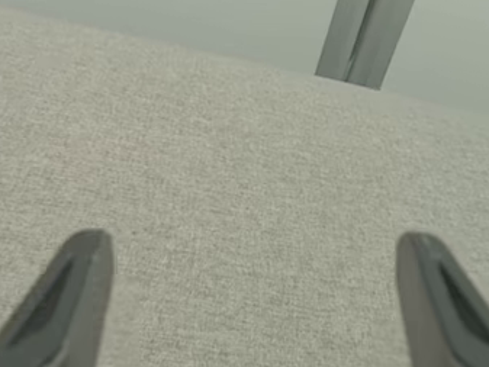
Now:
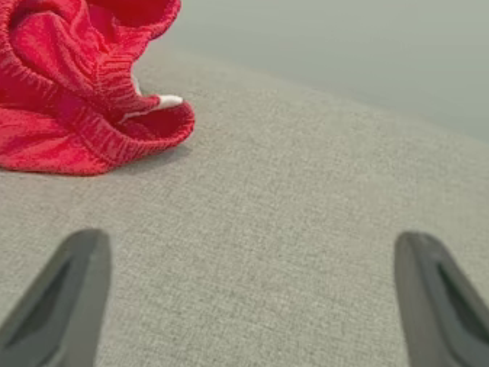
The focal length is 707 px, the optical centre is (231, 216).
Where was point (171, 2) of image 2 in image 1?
out of view
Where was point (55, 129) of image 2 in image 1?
out of view
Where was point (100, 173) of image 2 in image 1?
out of view
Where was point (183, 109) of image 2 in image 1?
out of view
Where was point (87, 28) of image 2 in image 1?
out of view
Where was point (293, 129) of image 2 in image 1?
out of view
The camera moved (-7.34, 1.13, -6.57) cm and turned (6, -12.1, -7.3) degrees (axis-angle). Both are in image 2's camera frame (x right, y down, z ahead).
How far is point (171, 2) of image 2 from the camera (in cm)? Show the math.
Match in image 1: out of view, so can't triangulate
Estimated depth ≈ 39.1 cm
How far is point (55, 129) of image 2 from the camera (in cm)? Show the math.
Match in image 1: out of view, so can't triangulate
Estimated depth ≈ 34.5 cm
